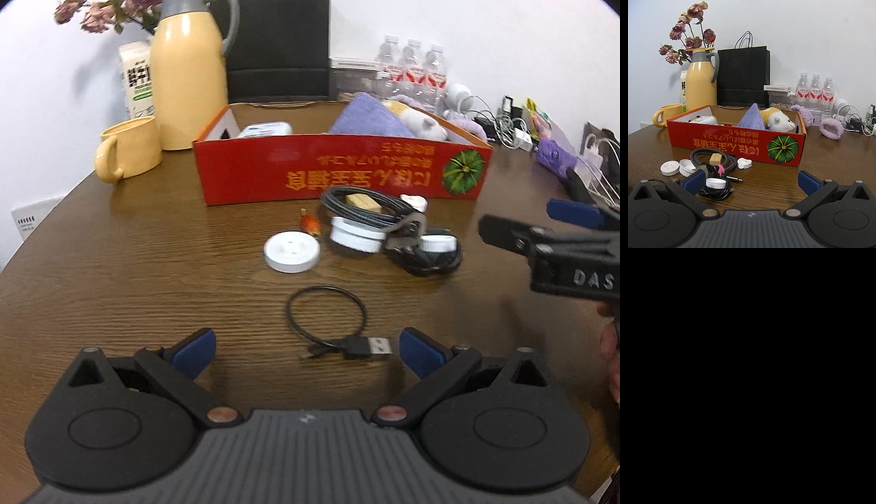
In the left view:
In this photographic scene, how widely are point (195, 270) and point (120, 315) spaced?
0.067 meters

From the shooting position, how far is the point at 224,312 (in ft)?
0.580

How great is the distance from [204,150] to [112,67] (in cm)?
63.2

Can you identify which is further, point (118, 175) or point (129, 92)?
point (129, 92)

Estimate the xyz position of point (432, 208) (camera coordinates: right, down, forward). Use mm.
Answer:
(131, -53, 284)

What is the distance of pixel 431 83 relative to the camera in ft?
1.872

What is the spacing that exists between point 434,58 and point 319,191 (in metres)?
0.591

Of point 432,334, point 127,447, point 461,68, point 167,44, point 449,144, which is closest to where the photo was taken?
point 127,447

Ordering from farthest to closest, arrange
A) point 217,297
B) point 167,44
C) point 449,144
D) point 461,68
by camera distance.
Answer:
1. point 461,68
2. point 167,44
3. point 449,144
4. point 217,297

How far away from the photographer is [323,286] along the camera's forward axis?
0.634 feet

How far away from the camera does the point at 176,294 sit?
0.617 ft

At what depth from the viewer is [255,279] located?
20.0 cm

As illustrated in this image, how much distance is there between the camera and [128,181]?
35.2 centimetres

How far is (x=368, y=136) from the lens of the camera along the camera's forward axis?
248 millimetres

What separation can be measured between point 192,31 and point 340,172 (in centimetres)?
35.3

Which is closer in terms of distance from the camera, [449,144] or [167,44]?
[449,144]

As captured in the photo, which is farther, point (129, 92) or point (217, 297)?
point (129, 92)

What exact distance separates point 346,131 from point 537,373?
0.346m

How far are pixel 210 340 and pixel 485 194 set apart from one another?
0.365 meters

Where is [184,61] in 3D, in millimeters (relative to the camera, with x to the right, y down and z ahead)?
(-193, -309, 345)

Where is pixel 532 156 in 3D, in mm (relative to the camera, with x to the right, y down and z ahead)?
(589, -270, 553)

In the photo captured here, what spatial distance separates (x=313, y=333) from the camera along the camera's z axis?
0.166 m

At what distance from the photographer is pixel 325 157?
0.845 feet
